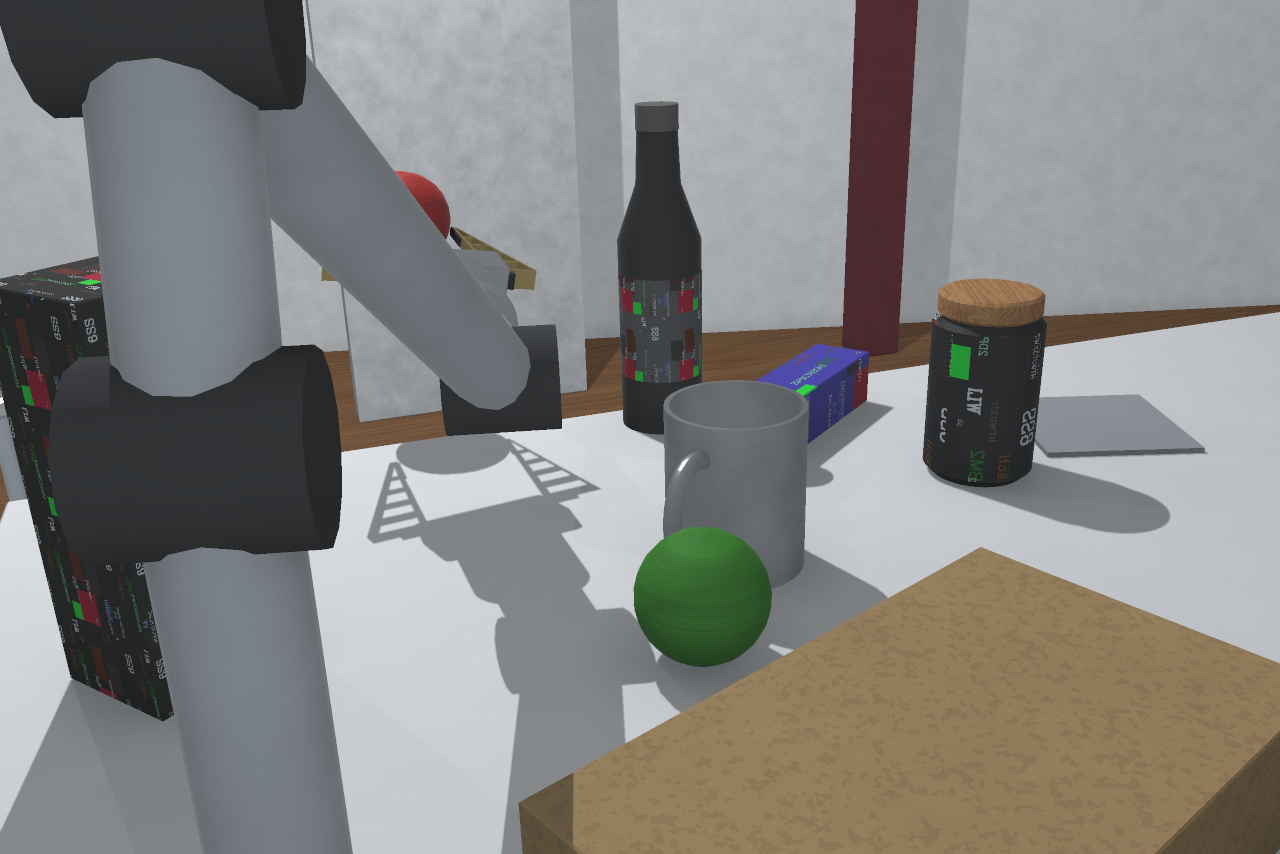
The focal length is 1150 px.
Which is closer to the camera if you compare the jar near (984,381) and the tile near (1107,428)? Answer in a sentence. Depth-wise, of the jar near (984,381) and the tile near (1107,428), the nearer is the jar.
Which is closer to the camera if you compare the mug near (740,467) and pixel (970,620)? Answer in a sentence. Depth-wise, of the mug near (740,467) and pixel (970,620), the nearer is pixel (970,620).
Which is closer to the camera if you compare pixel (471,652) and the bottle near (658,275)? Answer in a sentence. Depth-wise, of pixel (471,652) and the bottle near (658,275), the nearer is pixel (471,652).
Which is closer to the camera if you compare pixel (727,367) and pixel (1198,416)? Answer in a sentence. Depth-wise, of pixel (727,367) and pixel (1198,416), the nearer is pixel (1198,416).
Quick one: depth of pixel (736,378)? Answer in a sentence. From the lens, pixel (736,378) is about 301.1 cm away.
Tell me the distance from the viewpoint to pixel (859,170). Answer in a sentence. In camera coordinates, pixel (859,170) has a depth of 300.6 cm.
